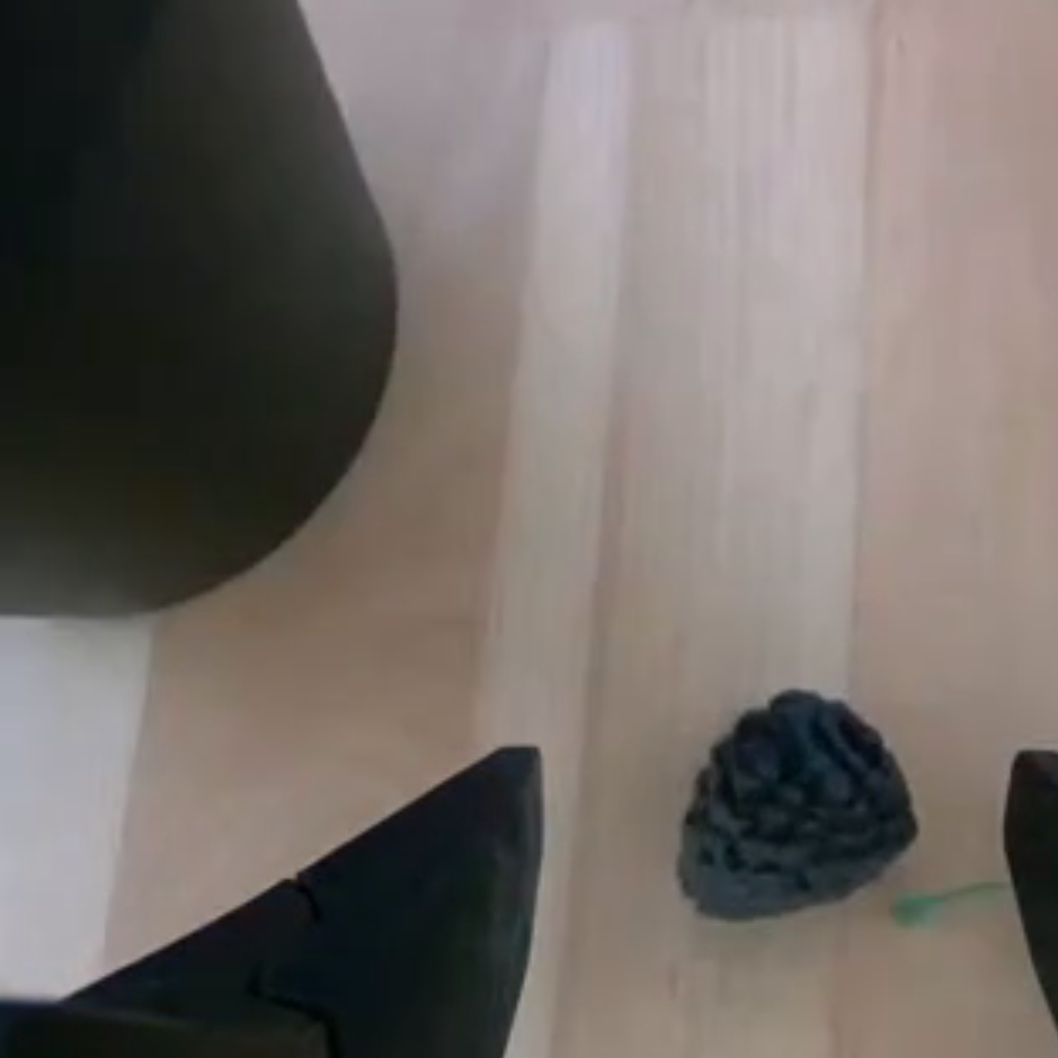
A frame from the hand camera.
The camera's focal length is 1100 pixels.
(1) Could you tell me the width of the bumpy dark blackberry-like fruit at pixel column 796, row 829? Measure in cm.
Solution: About 2.6 centimeters.
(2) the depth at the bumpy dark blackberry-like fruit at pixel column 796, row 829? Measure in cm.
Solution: About 11.5 centimeters.
